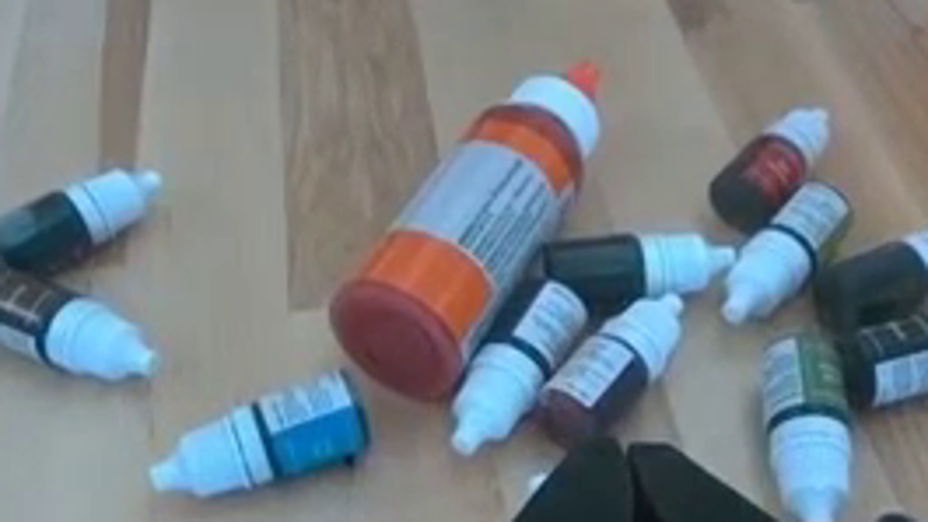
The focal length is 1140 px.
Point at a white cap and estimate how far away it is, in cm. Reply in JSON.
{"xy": [803, 124], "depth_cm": 32.5}
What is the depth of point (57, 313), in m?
0.28
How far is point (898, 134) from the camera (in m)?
0.35
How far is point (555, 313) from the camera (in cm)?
27.2
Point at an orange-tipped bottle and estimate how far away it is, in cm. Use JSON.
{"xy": [414, 310], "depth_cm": 25.8}
